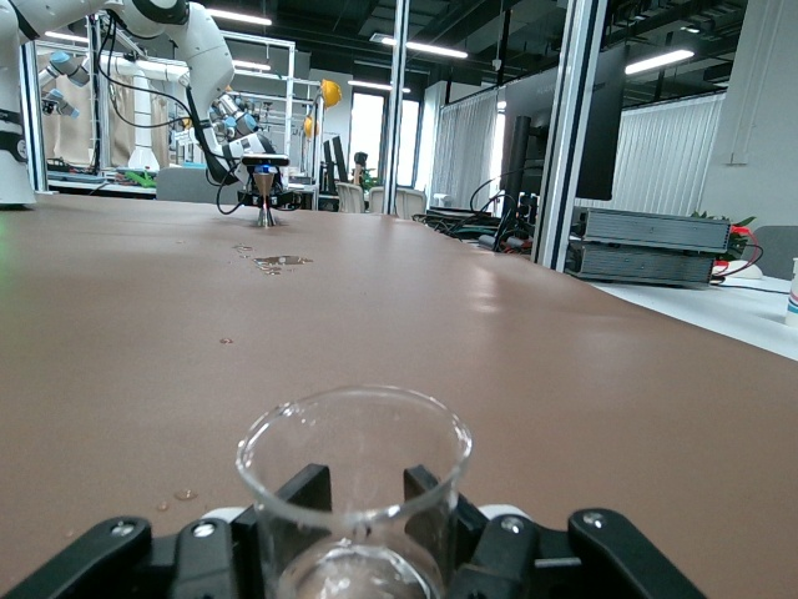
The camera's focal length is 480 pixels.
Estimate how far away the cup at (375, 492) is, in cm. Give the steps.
Physical size ≈ 5.0 cm
Edge pixels: (252, 492), (456, 492)
Size in the image = 456 - 252 = 204 px
Depth = focal length * physical size / size in the image = 480 * 5.0 / 204 = 11.8 cm
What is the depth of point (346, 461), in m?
0.147
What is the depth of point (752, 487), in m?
0.216
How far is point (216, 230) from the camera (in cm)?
95.8
